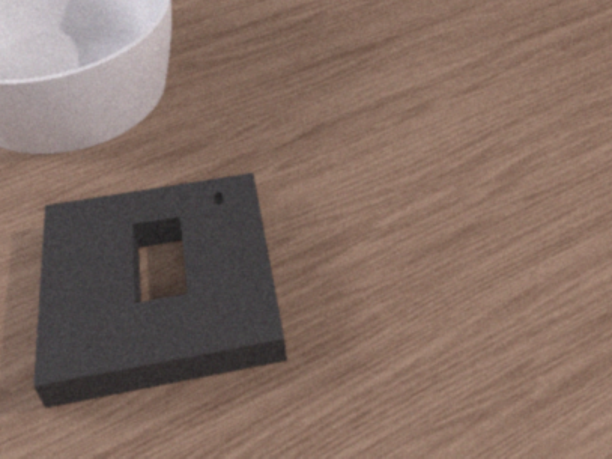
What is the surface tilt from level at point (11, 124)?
76 degrees
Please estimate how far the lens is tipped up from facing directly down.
42 degrees
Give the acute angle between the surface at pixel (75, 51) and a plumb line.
90 degrees
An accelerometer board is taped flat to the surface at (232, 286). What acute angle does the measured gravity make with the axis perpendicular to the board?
0 degrees
